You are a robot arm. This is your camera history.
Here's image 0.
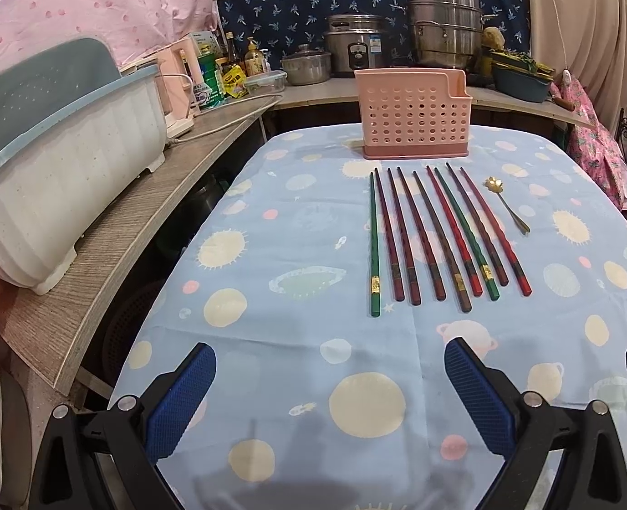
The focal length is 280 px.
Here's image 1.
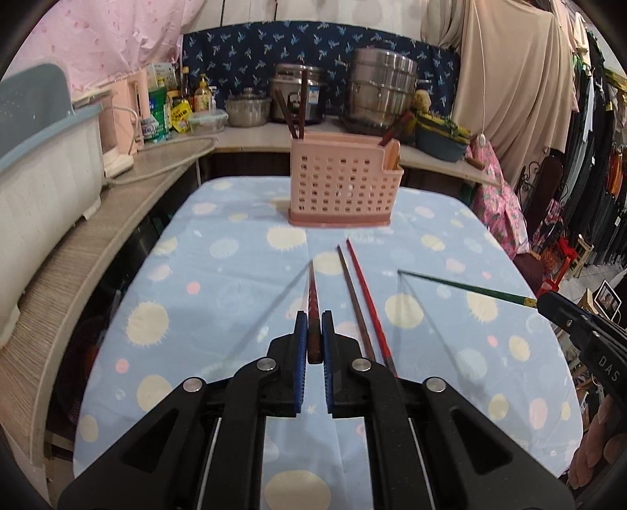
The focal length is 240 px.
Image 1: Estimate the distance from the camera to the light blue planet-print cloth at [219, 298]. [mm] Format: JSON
{"estimate_mm": 274}

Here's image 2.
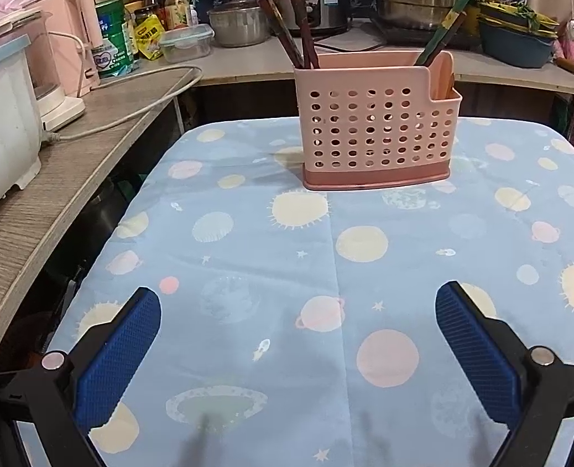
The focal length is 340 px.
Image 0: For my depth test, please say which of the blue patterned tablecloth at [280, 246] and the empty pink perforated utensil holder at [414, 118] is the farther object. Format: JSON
{"estimate": "empty pink perforated utensil holder"}

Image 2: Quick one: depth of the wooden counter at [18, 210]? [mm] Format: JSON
{"estimate_mm": 305}

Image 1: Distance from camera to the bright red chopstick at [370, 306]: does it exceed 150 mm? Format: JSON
{"estimate": true}

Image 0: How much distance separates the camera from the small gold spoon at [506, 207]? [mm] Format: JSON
{"estimate_mm": 295}

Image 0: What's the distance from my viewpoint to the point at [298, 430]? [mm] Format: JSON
{"estimate_mm": 170}

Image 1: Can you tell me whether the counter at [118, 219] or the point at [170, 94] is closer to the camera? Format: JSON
{"estimate": "counter at [118, 219]"}

